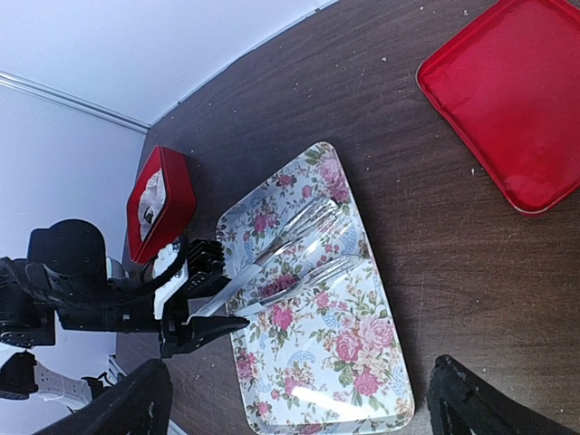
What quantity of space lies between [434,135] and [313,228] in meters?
0.156

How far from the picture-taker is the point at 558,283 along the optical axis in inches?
6.36

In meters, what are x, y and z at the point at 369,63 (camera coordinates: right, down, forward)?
(0.088, -0.179, 0.326)

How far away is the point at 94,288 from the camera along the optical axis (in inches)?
8.09

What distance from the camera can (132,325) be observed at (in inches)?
10.17

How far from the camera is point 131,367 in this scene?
0.612 m

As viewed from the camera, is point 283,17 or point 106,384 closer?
point 283,17

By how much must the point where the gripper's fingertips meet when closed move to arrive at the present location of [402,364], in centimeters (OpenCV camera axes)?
(8.7, 6.7, 12.9)

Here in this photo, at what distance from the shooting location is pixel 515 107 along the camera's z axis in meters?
0.205

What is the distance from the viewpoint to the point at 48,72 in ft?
1.927

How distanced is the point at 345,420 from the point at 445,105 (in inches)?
12.25

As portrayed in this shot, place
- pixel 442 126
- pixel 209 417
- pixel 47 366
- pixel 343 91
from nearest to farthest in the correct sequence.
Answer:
pixel 442 126 < pixel 343 91 < pixel 209 417 < pixel 47 366

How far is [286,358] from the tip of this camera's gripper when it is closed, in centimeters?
24.2

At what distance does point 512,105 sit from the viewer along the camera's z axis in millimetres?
207

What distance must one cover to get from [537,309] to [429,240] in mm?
109

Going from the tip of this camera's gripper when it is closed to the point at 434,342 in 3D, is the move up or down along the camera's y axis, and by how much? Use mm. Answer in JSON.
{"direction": "down", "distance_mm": 48}

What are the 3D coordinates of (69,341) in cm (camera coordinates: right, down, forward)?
(-64.7, 36.0, 66.8)

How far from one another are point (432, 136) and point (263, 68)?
33.6 cm

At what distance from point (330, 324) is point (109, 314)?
0.703ft

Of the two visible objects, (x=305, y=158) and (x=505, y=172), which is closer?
(x=505, y=172)

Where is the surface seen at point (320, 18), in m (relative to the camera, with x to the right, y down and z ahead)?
(0.040, -0.306, 0.410)

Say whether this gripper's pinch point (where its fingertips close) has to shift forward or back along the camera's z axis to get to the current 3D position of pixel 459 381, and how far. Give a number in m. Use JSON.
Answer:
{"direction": "back", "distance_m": 0.020}

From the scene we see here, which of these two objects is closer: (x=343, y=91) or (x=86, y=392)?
(x=343, y=91)

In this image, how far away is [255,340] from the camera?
1.150 feet

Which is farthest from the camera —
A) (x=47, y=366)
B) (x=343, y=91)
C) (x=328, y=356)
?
(x=47, y=366)

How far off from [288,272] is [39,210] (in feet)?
2.490

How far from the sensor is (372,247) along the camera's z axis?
0.277 metres
